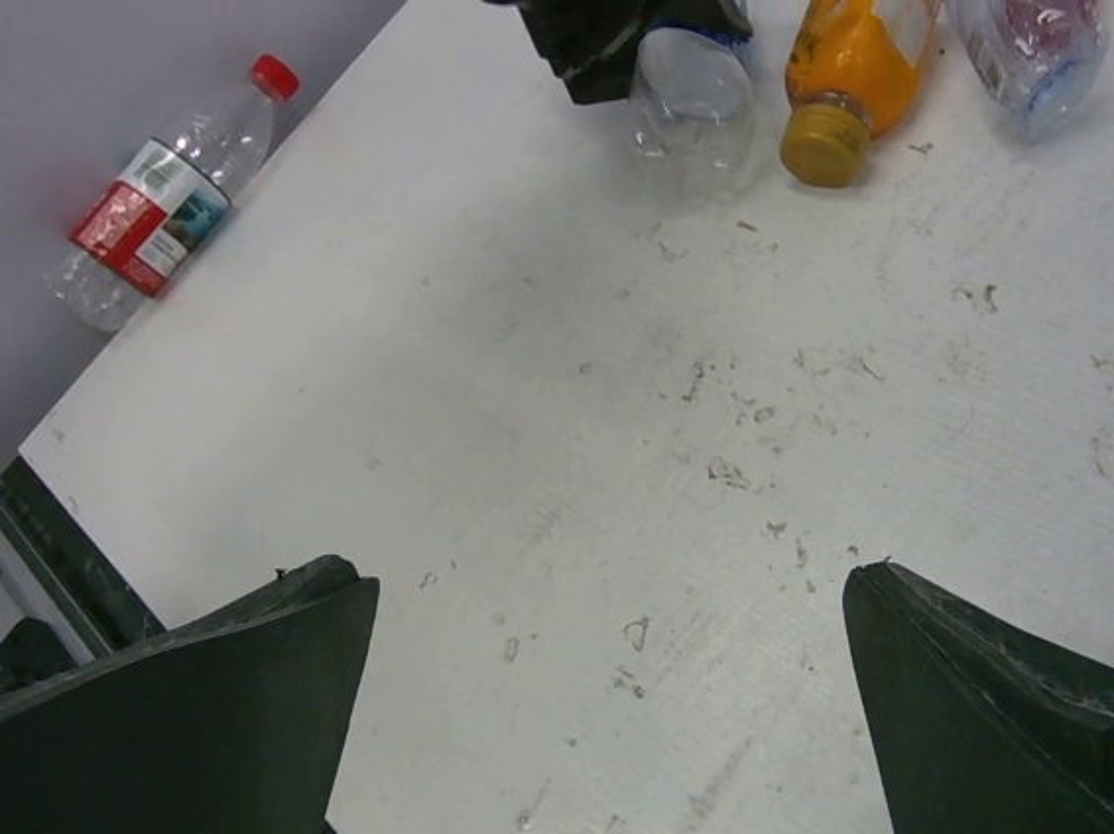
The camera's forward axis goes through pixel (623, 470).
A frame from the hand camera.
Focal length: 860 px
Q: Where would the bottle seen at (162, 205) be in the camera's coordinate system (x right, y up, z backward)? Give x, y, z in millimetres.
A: [-312, 179, -573]
